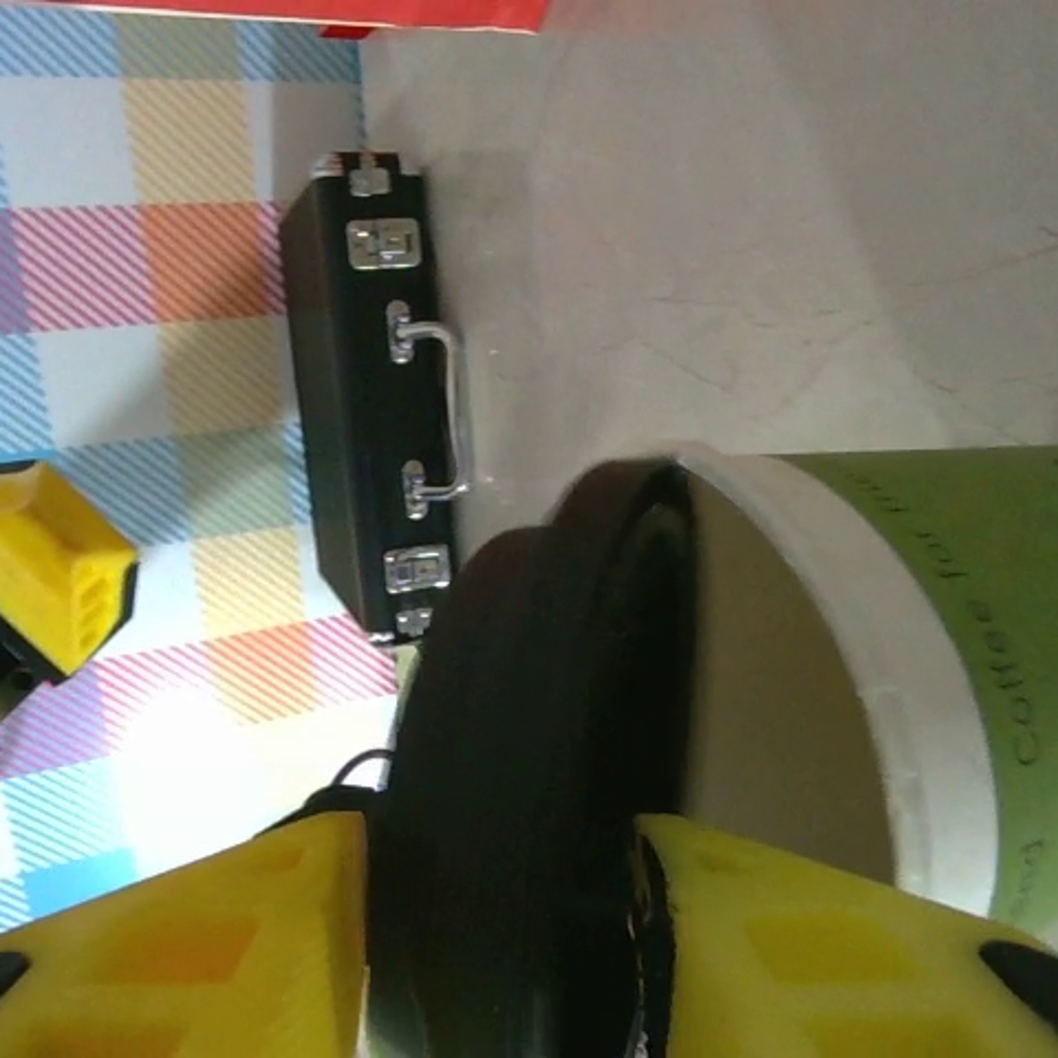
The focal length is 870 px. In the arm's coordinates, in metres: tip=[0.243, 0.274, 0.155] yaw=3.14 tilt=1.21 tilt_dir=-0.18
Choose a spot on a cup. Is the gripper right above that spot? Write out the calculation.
Cup: at (1045, 662)
Spot straight below the gripper: (497, 858)
Offset right in the image: about 0.012 m
Offset up in the image: about 0.016 m
Image right, in the arm's axes = (cos(yaw), sin(yaw)) = (cos(3.14), sin(3.14)) = (-1.000, 0.002)
Image up, in the arm's axes = (-sin(yaw), cos(yaw)) = (-0.002, -1.000)
Move = offset right * image right + offset up * image up = 0.012 * (-1.000, 0.002) + 0.016 * (-0.002, -1.000) = (-0.012, -0.016) m
New position = tip + move = (0.243, 0.274) + (-0.012, -0.016) = (0.231, 0.258) m
Length of the move = sqrt((-0.012)^2 + (-0.016)^2) = 0.02000 m
Lined up (within 0.02 m)? 0.02000 >= 0.02, so no
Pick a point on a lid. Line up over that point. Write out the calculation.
Lid: at (516, 706)
Spot straight below the gripper: (497, 858)
Offset right in the image: about 0.002 m
Offset up in the image: about 0.019 m
Image right, in the arm's axes = (cos(yaw), sin(yaw)) = (cos(3.14), sin(3.14)) = (-1.000, 0.002)
Image up, in the arm's axes = (-sin(yaw), cos(yaw)) = (-0.002, -1.000)
Move = offset right * image right + offset up * image up = 0.002 * (-1.000, 0.002) + 0.019 * (-0.002, -1.000) = (-0.002, -0.019) m
New position = tip + move = (0.243, 0.274) + (-0.002, -0.019) = (0.241, 0.255) m
Length of the move = sqrt((-0.002)^2 + (-0.019)^2) = 0.019 m
Lined up already (within 0.02 m)? 0.019 < 0.02, so yes
